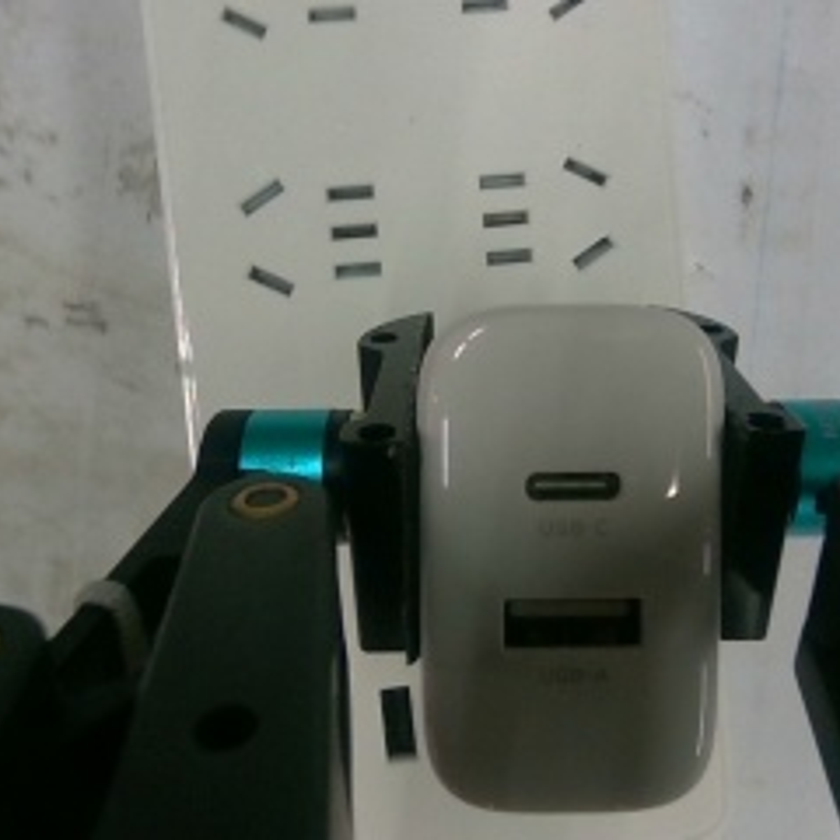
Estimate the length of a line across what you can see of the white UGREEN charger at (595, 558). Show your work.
Actual span: about 3.4 cm
Endpoints: (425, 558), (719, 558)
Span in pixels = 719 - 425 = 294 px
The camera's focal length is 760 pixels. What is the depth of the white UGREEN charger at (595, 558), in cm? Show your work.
Distance from the camera = focal length * actual span / span in pixels = 760 * 3.4 / 294 = 8.8 cm
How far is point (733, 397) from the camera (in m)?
0.094
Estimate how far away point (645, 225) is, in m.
0.129
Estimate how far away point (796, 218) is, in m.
0.161
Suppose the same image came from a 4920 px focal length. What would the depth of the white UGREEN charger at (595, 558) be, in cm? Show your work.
Distance from the camera = focal length * actual span / span in pixels = 4920 * 3.4 / 294 = 56.9 cm
